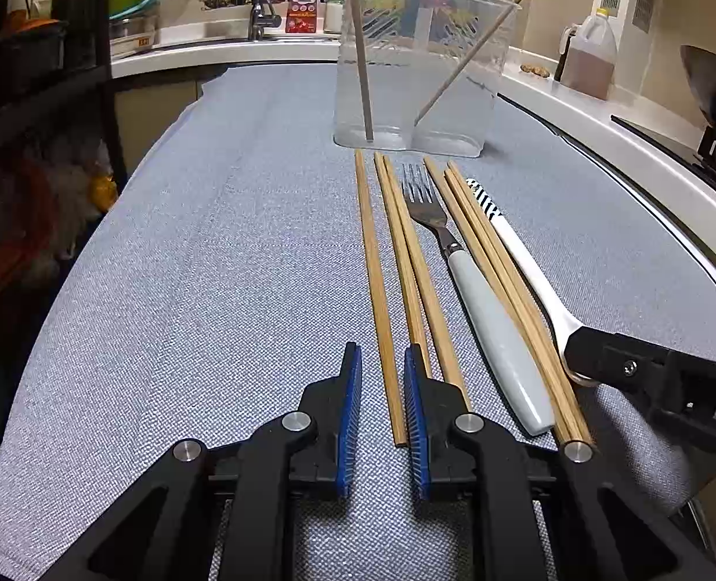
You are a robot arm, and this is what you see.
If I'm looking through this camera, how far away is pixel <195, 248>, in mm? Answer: 176
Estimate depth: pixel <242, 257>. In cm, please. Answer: 17.5
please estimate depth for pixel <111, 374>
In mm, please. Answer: 115
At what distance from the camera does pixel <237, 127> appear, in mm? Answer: 318
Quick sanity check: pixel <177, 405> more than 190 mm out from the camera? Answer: No.
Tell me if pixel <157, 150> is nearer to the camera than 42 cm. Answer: Yes.
